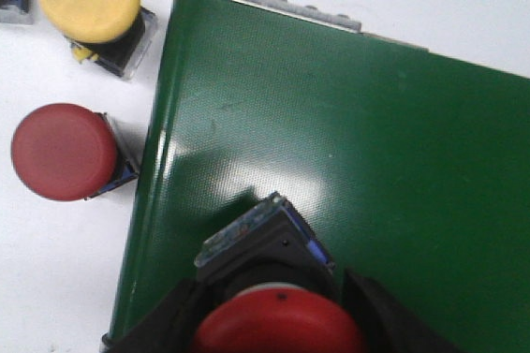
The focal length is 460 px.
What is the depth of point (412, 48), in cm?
20.2
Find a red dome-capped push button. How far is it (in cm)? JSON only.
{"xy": [63, 142], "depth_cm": 17.7}
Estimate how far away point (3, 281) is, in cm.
24.8
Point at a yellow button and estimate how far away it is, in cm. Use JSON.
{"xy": [86, 21], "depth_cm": 17.8}
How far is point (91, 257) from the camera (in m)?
0.253
